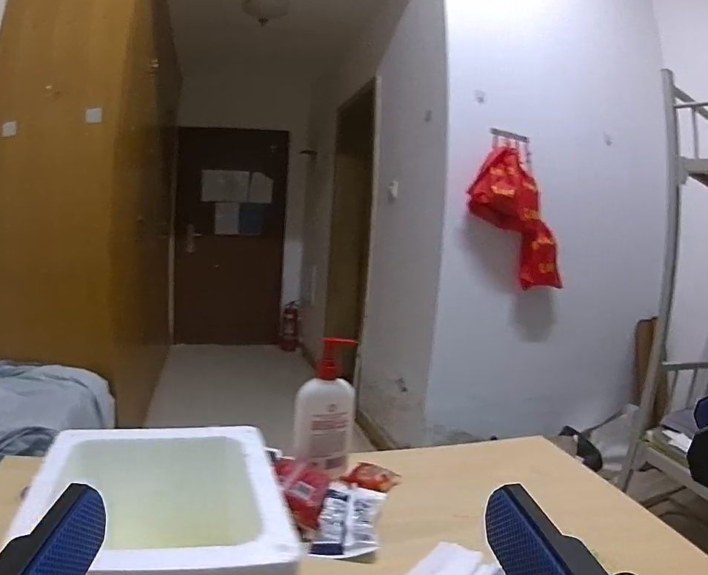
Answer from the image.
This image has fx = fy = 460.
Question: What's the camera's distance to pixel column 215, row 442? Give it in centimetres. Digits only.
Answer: 34.9

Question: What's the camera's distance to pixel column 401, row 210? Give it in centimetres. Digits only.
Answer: 219.1

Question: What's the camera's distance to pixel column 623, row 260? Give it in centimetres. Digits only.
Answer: 214.2

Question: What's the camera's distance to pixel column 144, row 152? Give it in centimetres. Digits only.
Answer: 219.5

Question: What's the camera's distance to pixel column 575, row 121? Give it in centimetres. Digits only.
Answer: 195.4

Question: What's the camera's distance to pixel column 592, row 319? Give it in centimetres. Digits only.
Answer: 211.3

